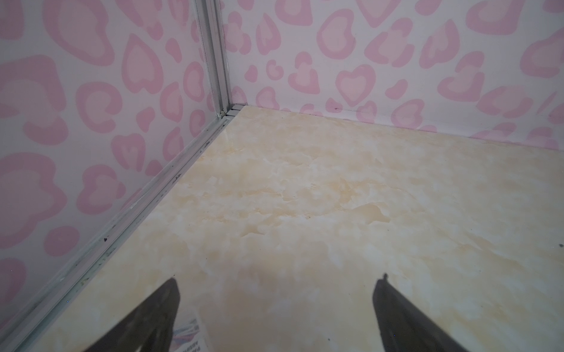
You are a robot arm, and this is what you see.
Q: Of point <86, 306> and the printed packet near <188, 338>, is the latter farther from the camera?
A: Nope
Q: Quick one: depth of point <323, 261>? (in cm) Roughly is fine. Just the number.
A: 21
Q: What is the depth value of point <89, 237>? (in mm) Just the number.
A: 259
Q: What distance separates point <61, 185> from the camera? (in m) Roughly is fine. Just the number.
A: 0.22
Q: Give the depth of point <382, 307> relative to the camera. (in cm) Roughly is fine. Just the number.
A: 9
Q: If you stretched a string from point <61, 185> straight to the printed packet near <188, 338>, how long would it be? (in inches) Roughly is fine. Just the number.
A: 9
